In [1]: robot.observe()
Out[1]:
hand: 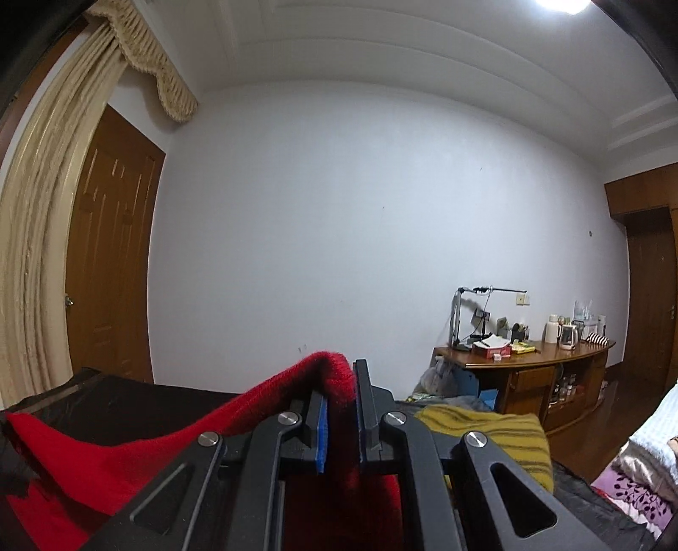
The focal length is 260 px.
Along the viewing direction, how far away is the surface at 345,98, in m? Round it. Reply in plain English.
Measured from the camera, the surface at 345,98 is 1.6 meters away.
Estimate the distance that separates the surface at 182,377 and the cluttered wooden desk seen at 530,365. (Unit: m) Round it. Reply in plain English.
Measured in 3D, the distance from the surface at 182,377 to the cluttered wooden desk seen at 530,365 is 2.4 meters.
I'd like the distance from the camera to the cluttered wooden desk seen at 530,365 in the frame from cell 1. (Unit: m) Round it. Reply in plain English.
The distance between the camera and the cluttered wooden desk seen at 530,365 in the frame from cell 1 comes out to 1.3 meters.
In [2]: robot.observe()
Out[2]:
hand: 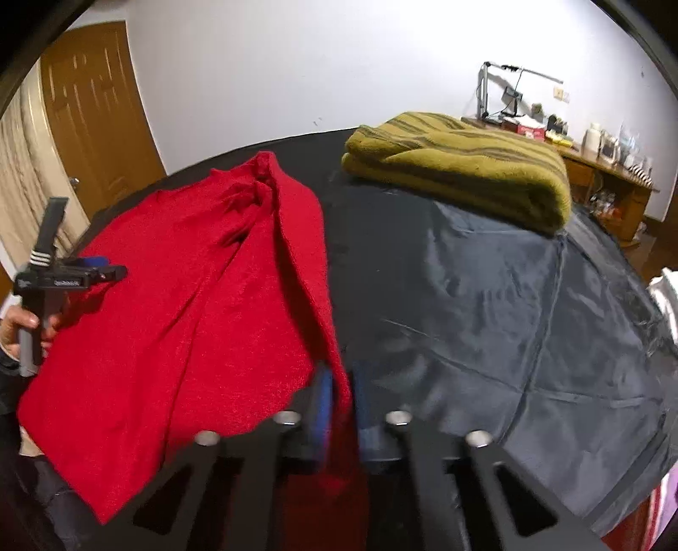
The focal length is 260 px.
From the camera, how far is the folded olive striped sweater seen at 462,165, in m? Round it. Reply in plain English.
The camera sees the folded olive striped sweater seen at 462,165 at a depth of 0.2 meters.
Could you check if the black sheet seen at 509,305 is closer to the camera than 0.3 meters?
yep
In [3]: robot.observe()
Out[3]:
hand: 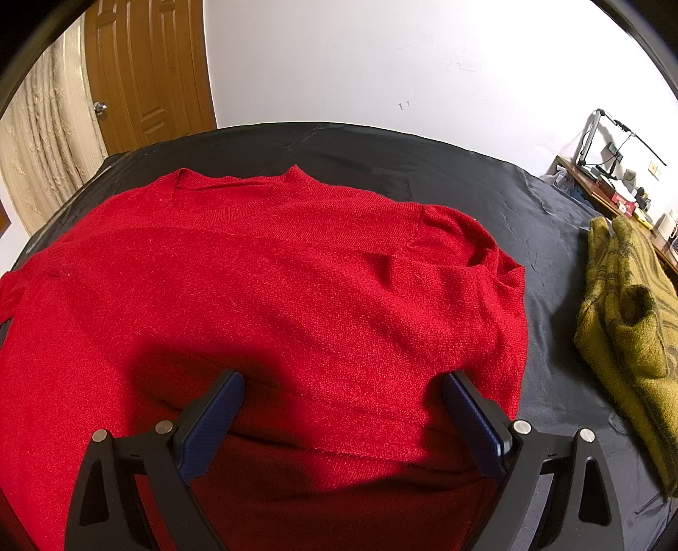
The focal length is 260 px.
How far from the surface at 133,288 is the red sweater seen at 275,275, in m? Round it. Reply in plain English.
The distance separating the red sweater seen at 275,275 and the surface at 133,288 is roughly 0.1 meters.
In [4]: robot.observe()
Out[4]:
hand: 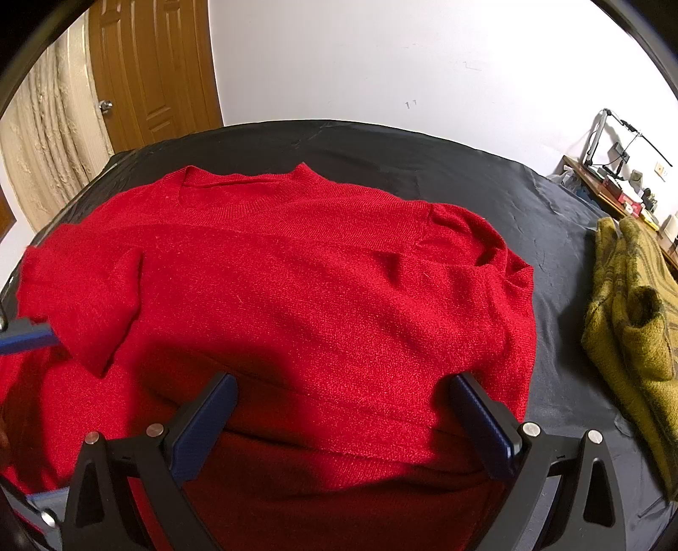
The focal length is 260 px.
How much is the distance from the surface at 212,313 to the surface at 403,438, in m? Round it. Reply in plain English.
The straight-line distance between the surface at 212,313 and the surface at 403,438 is 0.1 meters.
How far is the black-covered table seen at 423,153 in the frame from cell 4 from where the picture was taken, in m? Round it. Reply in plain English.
The black-covered table seen at 423,153 in the frame from cell 4 lies at roughly 0.3 meters from the camera.
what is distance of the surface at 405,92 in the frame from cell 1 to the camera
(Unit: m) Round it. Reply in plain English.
The picture puts the surface at 405,92 in the frame from cell 1 at a depth of 1.7 meters.
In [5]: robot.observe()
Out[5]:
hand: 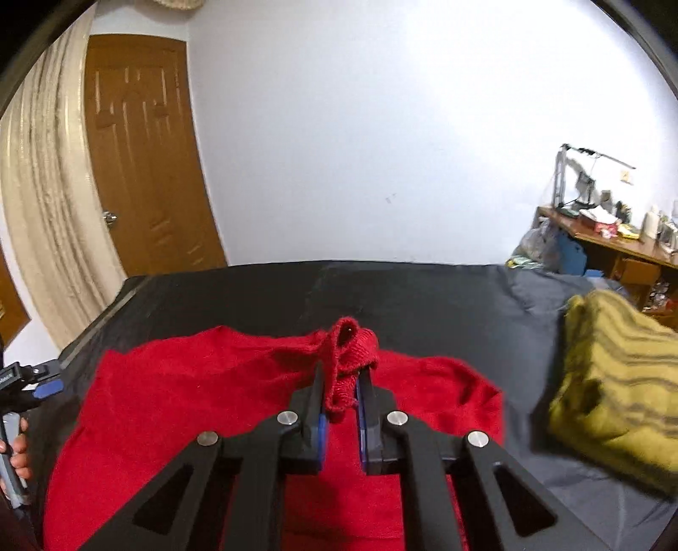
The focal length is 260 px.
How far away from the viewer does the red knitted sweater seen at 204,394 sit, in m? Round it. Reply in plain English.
The range from the camera to the red knitted sweater seen at 204,394 is 0.2 meters.
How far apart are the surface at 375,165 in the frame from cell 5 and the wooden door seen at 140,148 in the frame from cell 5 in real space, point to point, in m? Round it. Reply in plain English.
Measured point to point, the surface at 375,165 in the frame from cell 5 and the wooden door seen at 140,148 in the frame from cell 5 are 1.4 meters apart.
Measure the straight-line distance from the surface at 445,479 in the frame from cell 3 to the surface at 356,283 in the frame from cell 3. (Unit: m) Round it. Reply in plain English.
The Euclidean distance from the surface at 445,479 in the frame from cell 3 to the surface at 356,283 in the frame from cell 3 measures 0.1 meters.
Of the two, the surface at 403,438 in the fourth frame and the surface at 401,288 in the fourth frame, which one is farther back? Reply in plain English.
Seen from the camera, of the surface at 403,438 in the fourth frame and the surface at 401,288 in the fourth frame the further one is the surface at 401,288 in the fourth frame.
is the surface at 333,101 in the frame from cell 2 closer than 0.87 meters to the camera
nope
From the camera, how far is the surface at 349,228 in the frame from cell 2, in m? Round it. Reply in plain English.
Along the camera's viewing axis, the surface at 349,228 in the frame from cell 2 is 0.2 meters out.
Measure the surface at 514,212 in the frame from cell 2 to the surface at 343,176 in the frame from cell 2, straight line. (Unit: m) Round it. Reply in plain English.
The surface at 514,212 in the frame from cell 2 and the surface at 343,176 in the frame from cell 2 are 0.2 meters apart.
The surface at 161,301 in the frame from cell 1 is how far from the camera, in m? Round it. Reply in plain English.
The distance from the camera to the surface at 161,301 in the frame from cell 1 is 1.6 meters.
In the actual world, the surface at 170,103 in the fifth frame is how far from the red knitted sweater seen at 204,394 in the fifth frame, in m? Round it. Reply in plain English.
Measured in 3D, the distance from the surface at 170,103 in the fifth frame to the red knitted sweater seen at 204,394 in the fifth frame is 1.9 meters.
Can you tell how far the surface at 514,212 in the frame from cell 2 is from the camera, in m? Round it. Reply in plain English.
Measured from the camera, the surface at 514,212 in the frame from cell 2 is 0.2 meters away.
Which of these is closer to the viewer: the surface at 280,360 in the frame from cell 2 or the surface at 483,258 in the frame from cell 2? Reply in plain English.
From the camera's viewpoint, the closer of the surface at 280,360 in the frame from cell 2 and the surface at 483,258 in the frame from cell 2 is the surface at 280,360 in the frame from cell 2.
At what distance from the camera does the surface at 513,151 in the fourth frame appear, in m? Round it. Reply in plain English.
From where the picture was taken, the surface at 513,151 in the fourth frame is about 1.1 meters away.
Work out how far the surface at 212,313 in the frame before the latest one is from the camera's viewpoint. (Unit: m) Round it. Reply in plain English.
The surface at 212,313 in the frame before the latest one lies at roughly 0.1 meters from the camera.
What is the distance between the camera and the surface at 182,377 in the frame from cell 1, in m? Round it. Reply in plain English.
The camera sees the surface at 182,377 in the frame from cell 1 at a depth of 1.6 meters.
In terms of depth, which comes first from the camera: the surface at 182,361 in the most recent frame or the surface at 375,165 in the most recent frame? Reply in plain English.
Looking at the surface at 182,361 in the most recent frame and the surface at 375,165 in the most recent frame, what sits nearer the lens is the surface at 182,361 in the most recent frame.
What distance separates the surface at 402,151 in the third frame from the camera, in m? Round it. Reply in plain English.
From where the picture was taken, the surface at 402,151 in the third frame is about 0.3 meters away.
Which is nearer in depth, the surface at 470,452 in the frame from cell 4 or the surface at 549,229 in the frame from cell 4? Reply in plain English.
Measured from the camera, the closer of the surface at 470,452 in the frame from cell 4 and the surface at 549,229 in the frame from cell 4 is the surface at 470,452 in the frame from cell 4.
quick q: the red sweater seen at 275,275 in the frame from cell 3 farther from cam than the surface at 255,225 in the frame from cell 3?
nope
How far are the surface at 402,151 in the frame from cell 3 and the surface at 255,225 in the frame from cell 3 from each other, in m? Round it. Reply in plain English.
distance from the surface at 402,151 in the frame from cell 3 to the surface at 255,225 in the frame from cell 3 is roughly 0.2 meters
